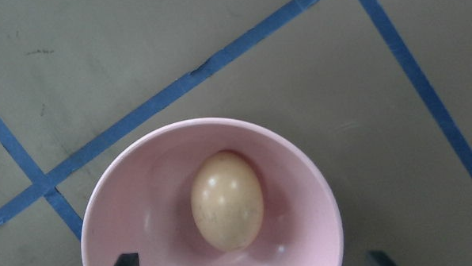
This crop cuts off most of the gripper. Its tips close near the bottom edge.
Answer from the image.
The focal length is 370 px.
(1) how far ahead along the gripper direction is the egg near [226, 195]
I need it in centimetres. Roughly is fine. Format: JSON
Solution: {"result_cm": 5}
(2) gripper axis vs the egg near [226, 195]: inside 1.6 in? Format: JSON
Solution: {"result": true}
